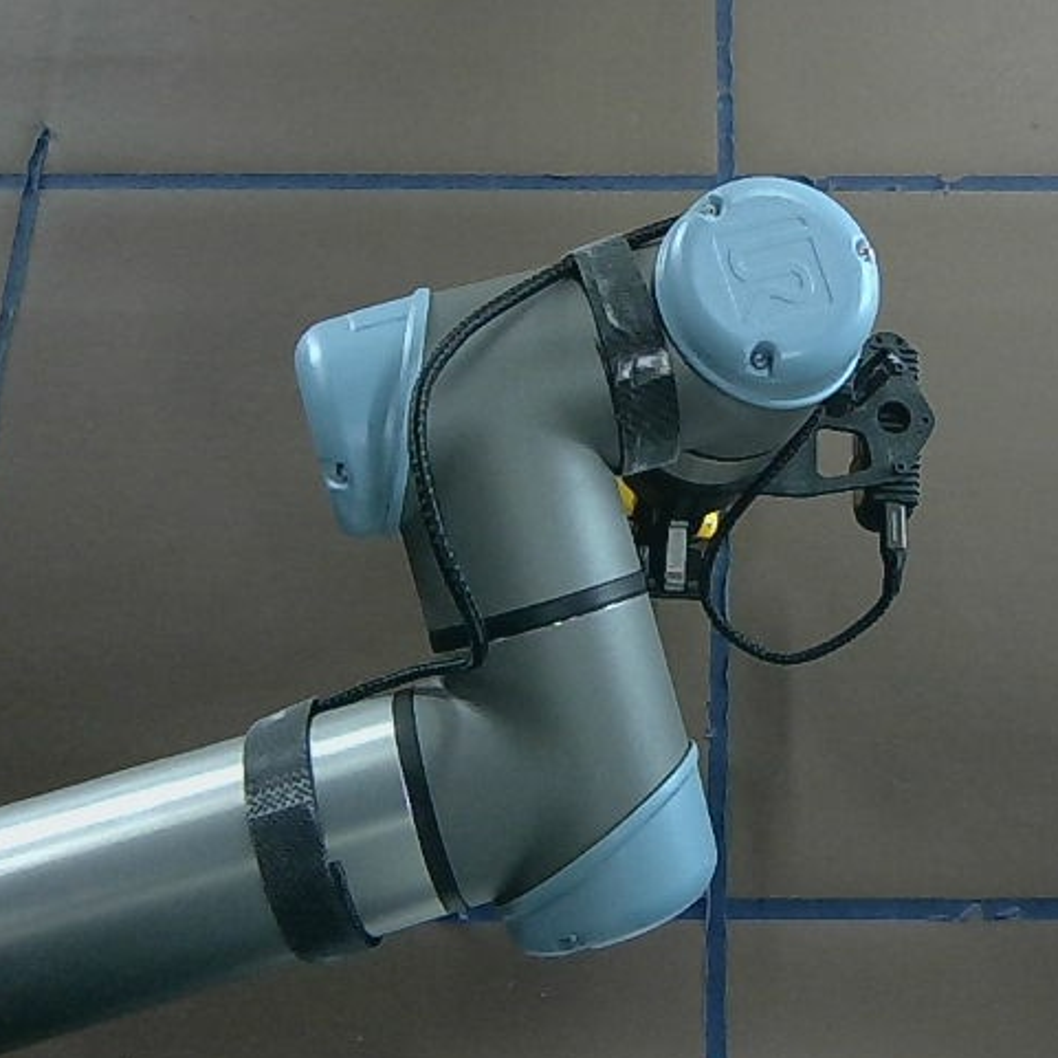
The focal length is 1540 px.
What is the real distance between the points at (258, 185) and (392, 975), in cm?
44.2
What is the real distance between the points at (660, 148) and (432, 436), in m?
0.438
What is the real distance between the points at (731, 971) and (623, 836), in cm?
29.8
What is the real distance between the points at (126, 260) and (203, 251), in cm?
4.2
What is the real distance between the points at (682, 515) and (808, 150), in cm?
30.5
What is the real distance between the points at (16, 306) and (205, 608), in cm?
21.1
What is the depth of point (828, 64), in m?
0.931
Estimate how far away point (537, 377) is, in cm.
49.9
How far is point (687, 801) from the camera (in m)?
0.507
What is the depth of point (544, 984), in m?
0.741
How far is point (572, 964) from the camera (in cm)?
74.4
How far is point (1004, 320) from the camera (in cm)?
86.6
